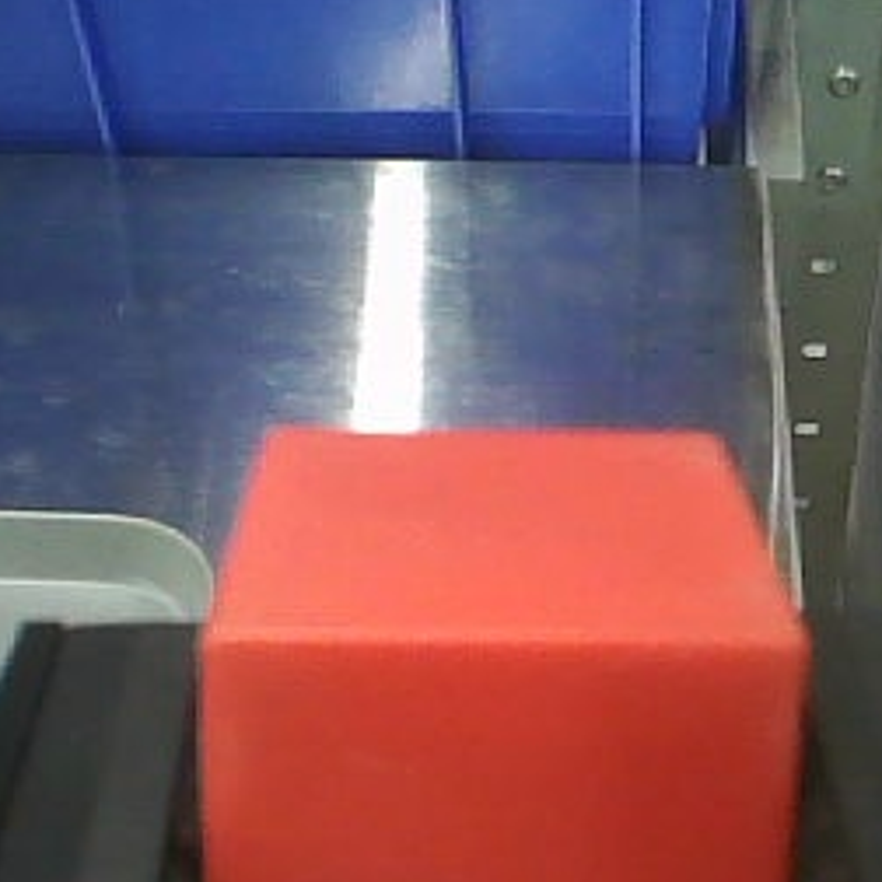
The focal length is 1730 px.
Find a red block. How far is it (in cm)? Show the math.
Position in the image: (498, 782)
Edges: (200, 783), (795, 788)
Apparent span = sqrt((795 - 200)^2 + (788 - 783)^2) = 595 px
Real span: about 3.3 cm
Depth = focal length * real span / apparent span = 1730 * 3.3 / 595 = 9.6 cm
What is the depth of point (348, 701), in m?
0.091
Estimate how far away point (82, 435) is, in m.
0.516
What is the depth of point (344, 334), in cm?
55.0
